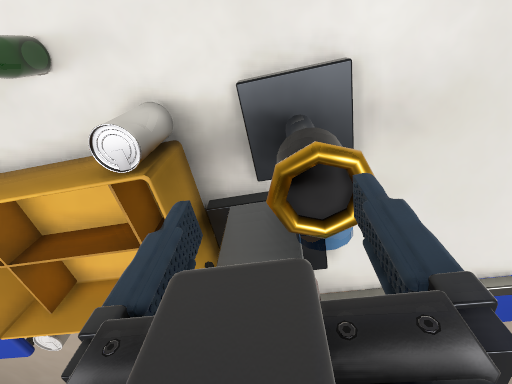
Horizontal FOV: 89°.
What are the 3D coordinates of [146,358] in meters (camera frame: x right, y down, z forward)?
(-0.018, 0.027, 0.042)

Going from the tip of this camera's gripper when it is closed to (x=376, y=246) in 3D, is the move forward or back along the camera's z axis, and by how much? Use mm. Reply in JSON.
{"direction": "back", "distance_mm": 40}

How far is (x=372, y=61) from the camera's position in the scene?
1.064 feet

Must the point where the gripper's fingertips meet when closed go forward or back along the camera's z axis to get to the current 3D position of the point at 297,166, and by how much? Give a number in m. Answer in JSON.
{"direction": "forward", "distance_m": 0.022}

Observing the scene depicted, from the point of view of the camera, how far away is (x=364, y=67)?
32.8 cm

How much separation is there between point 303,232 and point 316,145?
0.234 feet

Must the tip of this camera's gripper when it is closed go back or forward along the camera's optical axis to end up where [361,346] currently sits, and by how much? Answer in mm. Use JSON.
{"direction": "back", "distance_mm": 100}

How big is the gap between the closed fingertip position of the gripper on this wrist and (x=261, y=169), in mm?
224

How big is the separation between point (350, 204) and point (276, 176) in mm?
62

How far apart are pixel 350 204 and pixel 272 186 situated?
62 millimetres

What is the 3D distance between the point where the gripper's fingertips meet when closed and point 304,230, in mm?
61

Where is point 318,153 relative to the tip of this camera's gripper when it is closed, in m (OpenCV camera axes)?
(0.032, -0.035, 0.016)

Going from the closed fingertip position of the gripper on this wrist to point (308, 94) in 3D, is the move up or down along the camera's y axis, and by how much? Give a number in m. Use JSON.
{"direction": "up", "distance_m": 0.130}

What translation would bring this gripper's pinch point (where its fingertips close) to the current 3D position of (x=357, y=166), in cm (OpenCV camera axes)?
(5.9, -2.7, 2.0)

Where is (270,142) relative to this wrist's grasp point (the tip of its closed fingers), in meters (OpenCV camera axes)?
(0.010, -0.077, 0.199)

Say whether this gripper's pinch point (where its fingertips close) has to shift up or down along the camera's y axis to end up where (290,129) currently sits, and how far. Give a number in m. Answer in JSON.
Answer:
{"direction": "up", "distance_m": 0.082}

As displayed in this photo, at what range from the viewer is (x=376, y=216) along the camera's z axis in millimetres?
110

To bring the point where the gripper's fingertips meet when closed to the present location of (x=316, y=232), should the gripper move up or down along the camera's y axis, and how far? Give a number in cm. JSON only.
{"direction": "down", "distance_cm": 2.3}

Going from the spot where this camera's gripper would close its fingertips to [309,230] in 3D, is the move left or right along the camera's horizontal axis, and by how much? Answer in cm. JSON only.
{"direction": "right", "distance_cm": 3.3}

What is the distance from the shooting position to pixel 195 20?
12.25 inches
